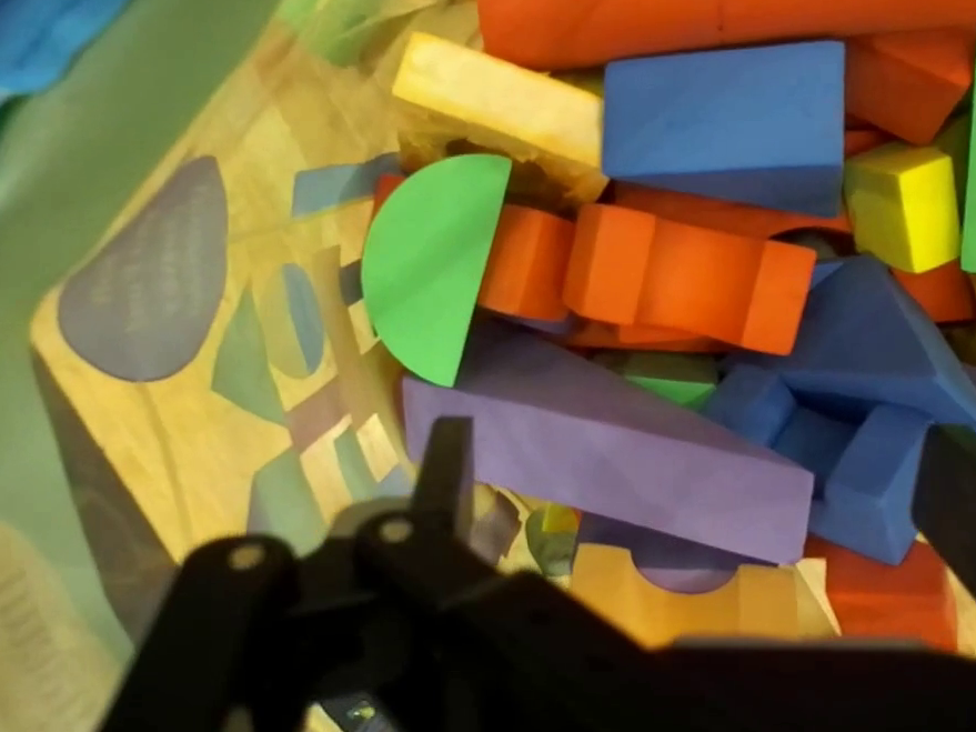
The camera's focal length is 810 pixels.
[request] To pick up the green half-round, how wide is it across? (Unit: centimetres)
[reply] 4.0
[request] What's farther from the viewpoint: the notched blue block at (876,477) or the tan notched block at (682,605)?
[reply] tan notched block
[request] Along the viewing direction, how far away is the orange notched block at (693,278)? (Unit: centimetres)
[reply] 27.8
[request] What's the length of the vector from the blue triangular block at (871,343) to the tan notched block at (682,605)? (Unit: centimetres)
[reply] 11.6
